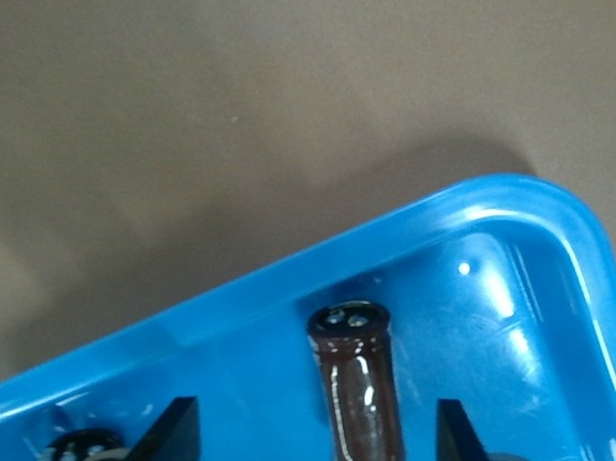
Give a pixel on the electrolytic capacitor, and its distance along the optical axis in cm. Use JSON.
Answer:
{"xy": [358, 402], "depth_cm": 16.1}

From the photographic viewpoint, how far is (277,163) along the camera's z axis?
0.558ft

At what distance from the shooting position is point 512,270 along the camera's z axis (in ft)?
0.555

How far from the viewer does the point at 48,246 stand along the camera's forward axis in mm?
187

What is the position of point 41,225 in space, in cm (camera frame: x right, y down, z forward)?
(-9.8, -0.2, 18.5)

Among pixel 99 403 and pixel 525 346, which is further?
pixel 99 403

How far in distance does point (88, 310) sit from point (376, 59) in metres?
0.143

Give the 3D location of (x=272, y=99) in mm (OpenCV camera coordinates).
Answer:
(-11, -44, 165)

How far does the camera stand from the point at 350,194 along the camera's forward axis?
0.170 metres

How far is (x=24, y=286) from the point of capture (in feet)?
0.631

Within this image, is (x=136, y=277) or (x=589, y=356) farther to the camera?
(x=136, y=277)

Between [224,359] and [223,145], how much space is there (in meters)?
0.083

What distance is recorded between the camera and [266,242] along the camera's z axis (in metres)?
0.178

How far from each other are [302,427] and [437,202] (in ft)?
0.385

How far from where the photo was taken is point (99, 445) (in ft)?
0.647

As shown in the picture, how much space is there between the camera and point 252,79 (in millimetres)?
164

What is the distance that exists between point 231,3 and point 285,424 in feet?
0.521
